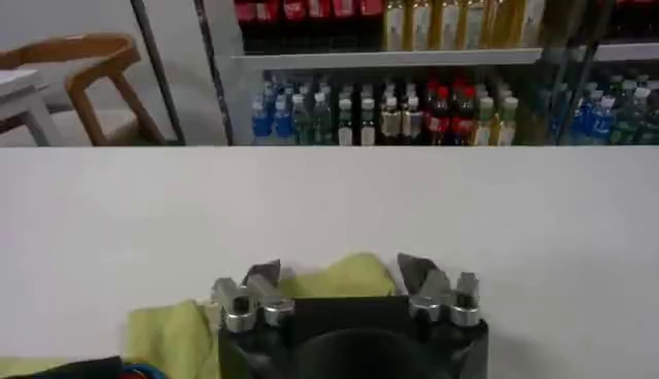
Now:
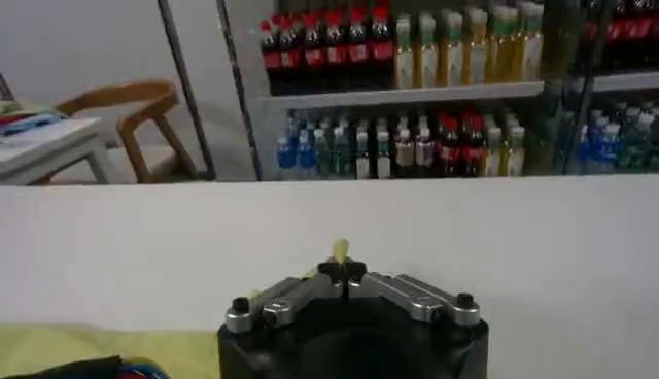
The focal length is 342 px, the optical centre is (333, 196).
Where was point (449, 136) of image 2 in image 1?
[439, 105]
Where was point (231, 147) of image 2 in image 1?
[200, 113]
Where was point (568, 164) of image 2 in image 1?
[561, 139]
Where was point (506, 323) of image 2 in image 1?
[570, 347]
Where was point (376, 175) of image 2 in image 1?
[360, 145]
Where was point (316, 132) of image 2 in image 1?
[295, 97]
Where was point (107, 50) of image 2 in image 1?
out of view
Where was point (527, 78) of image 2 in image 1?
[526, 44]
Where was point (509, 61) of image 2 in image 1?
[507, 23]
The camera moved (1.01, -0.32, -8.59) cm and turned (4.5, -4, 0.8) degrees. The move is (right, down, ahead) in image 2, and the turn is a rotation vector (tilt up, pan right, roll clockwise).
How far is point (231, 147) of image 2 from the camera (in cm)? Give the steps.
In image 1: (200, 113)
Lens distortion: small
Corrected for the turn = (200, 113) rotated by (-4.5, 4, -0.8) degrees = (228, 144)
Shift in x = 228 − 231 = -3 px, too small to triangulate
Estimated depth ≈ 200.1 cm
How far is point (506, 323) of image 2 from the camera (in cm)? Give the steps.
In image 1: (570, 347)
Lens distortion: small
Corrected for the turn = (570, 347) rotated by (-4.5, 4, -0.8) degrees = (620, 386)
Shift in x = 620 − 506 = 114 px
Pixels from centre = 620 − 333 = 287 px
Depth = (focal length × move right − pixels from centre × move ahead) / shift = (342 × 1.01 − 287 × (-8.59)) / 114 = (345.42 − (-2465.33)) / 114 = 2810.75 / 114 = 24.7 cm
